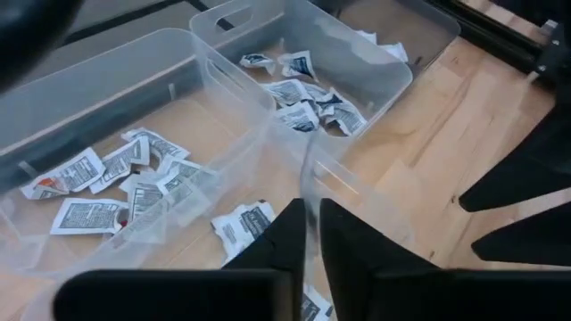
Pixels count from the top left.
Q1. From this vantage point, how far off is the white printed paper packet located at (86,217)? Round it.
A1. around 23 cm

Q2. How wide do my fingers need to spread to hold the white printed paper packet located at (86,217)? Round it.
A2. around 3 cm

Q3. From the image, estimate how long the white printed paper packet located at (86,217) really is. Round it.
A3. around 5 cm

